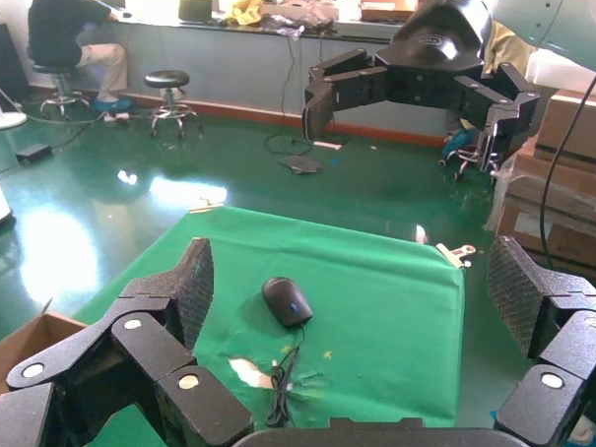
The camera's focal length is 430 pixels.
Q1. Give me the range from the camera to the spot at (43, 368).
A1. 9.6 centimetres.

Q2. Tell me the distance from the viewpoint to the spot at (118, 384).
A2. 10.4 centimetres.

Q3. How far apart are the spot at (534, 437) and the spot at (369, 361) in real space, point to point?
A3. 60.0 centimetres.

Q4. Let me know the depth of the spot at (573, 353).
A4. 9.0 centimetres.

